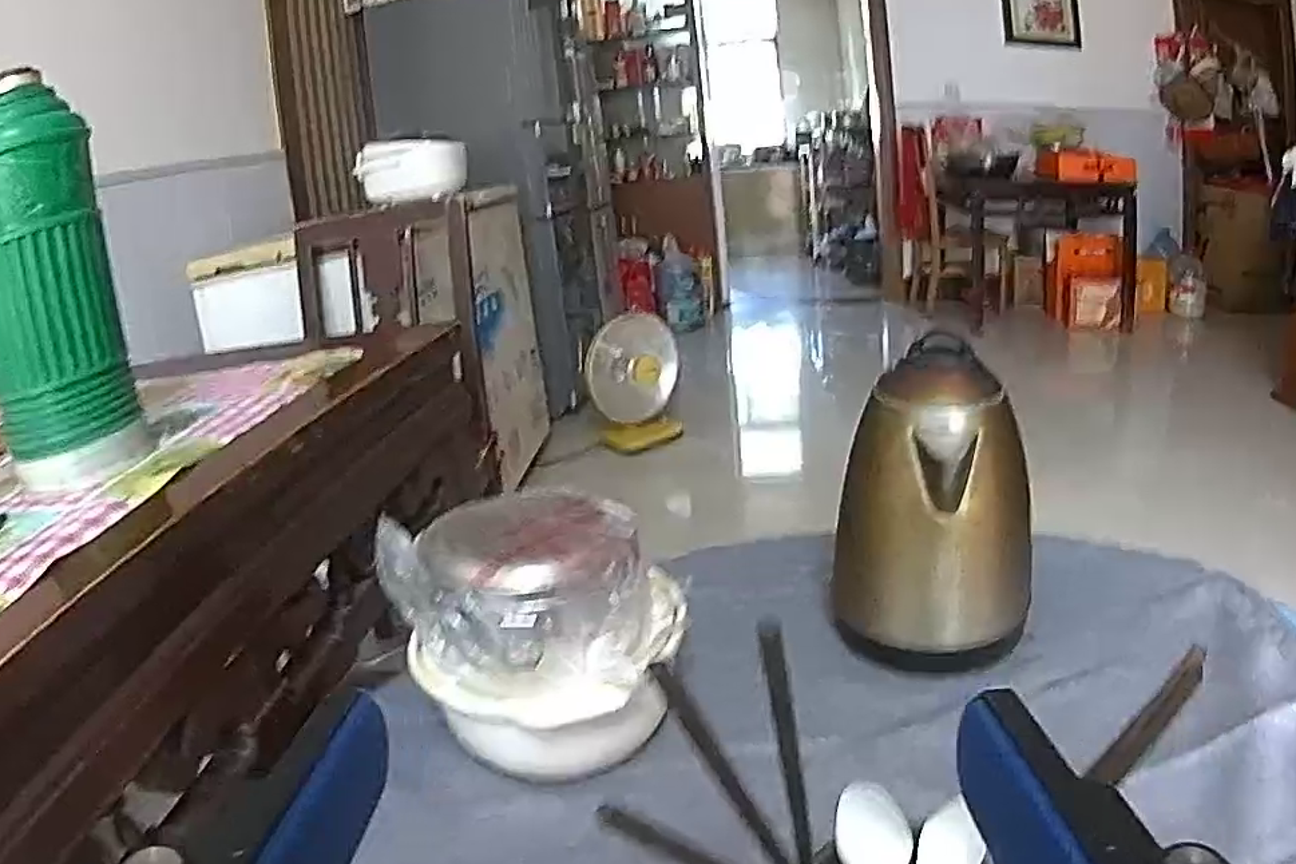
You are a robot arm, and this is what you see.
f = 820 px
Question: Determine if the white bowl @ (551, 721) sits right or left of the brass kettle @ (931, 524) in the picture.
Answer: left

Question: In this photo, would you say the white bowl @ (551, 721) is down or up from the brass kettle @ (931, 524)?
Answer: down

